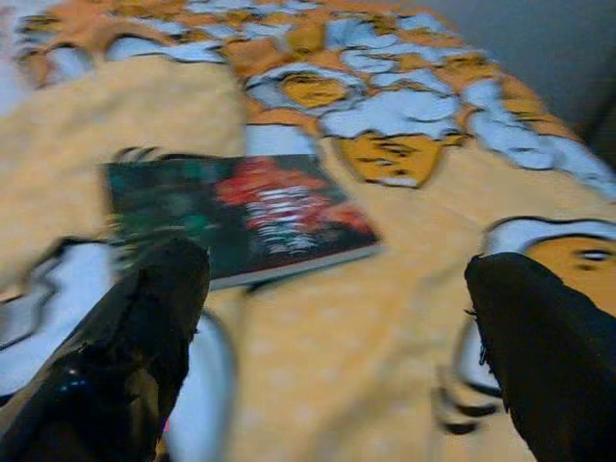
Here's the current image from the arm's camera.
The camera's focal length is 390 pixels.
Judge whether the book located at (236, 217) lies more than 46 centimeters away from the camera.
No

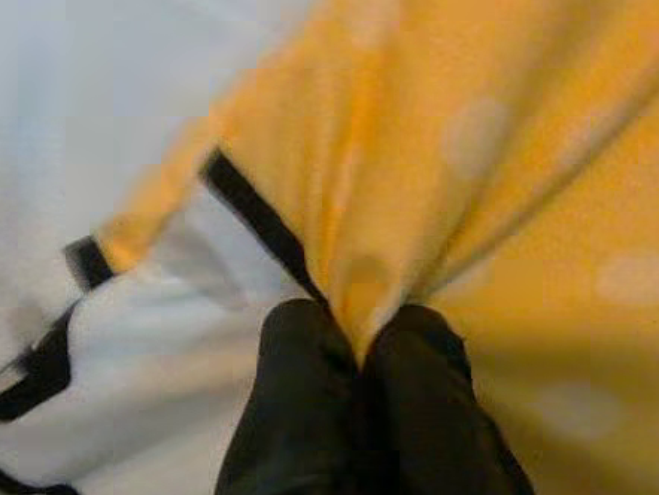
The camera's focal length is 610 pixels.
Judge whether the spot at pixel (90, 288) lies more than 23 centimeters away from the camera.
No

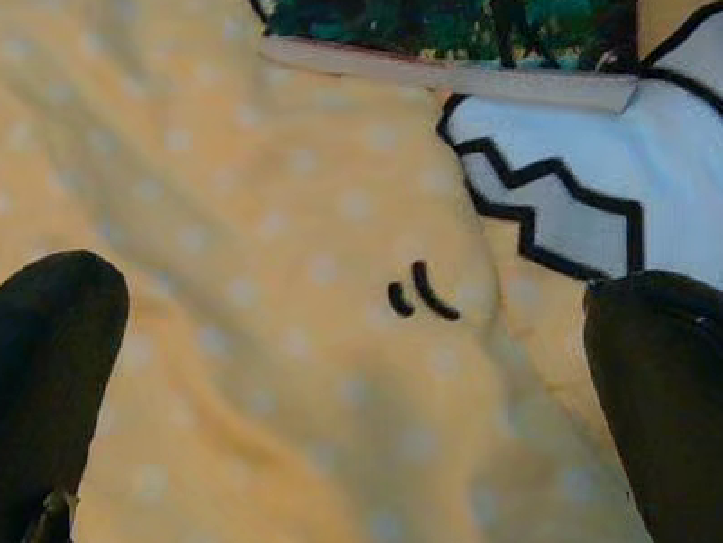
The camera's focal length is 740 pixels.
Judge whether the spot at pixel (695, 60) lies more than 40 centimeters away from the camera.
No

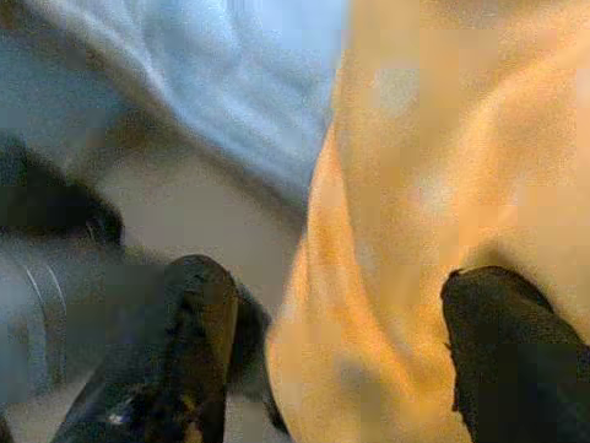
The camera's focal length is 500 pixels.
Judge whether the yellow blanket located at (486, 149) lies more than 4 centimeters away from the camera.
Yes

